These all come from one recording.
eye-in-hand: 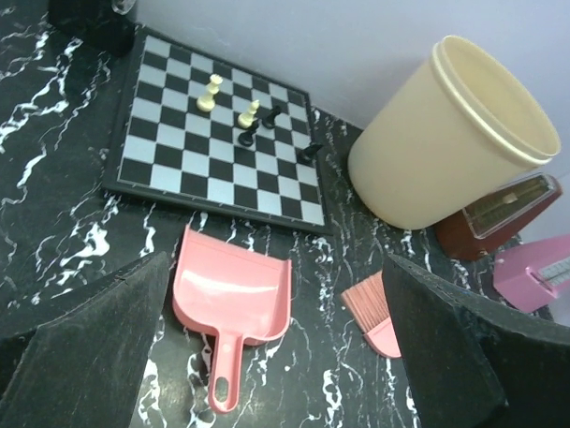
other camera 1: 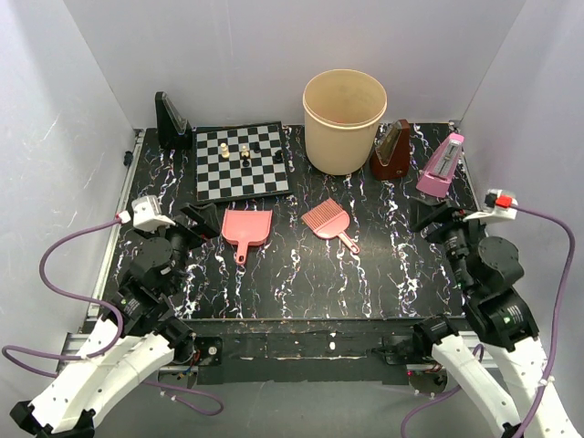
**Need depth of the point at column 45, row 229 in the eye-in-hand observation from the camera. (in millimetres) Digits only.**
370

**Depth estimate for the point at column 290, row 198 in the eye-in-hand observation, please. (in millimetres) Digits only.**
537

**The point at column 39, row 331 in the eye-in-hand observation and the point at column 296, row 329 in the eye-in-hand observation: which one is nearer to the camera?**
point at column 39, row 331 in the eye-in-hand observation

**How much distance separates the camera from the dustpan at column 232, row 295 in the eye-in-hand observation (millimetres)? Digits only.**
432

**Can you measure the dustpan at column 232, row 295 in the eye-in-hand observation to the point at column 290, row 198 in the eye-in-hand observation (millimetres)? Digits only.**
174

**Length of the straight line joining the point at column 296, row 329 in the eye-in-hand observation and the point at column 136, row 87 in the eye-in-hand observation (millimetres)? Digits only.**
389

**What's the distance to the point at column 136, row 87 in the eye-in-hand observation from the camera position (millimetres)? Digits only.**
503

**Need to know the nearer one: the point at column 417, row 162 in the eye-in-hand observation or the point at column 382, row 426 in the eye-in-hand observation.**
point at column 382, row 426 in the eye-in-hand observation

